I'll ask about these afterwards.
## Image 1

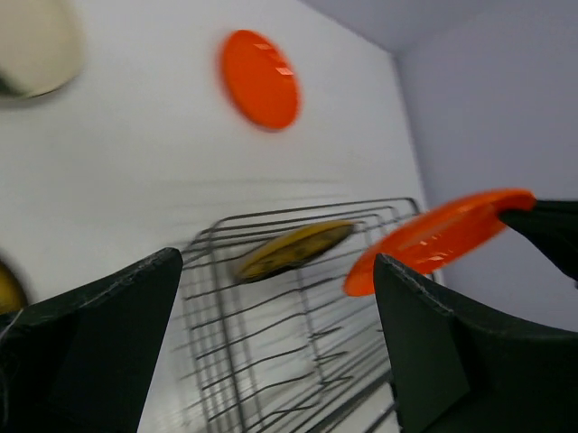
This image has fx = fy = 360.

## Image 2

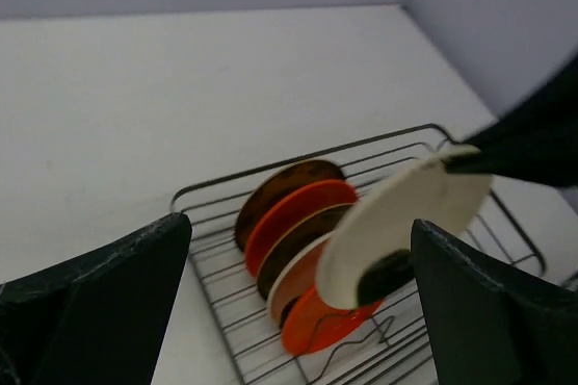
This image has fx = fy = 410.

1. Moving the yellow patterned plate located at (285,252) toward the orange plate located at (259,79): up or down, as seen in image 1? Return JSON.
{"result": "up"}
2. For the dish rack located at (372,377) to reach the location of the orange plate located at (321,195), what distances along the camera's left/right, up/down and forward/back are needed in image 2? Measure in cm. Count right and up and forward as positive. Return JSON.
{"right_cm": -6.0, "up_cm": 21.3, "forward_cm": -5.2}
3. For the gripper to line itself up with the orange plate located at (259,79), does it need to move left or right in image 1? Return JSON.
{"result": "left"}
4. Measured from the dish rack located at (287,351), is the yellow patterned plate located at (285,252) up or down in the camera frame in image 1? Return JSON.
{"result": "up"}
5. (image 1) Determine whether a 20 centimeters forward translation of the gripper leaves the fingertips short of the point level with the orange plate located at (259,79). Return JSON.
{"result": true}
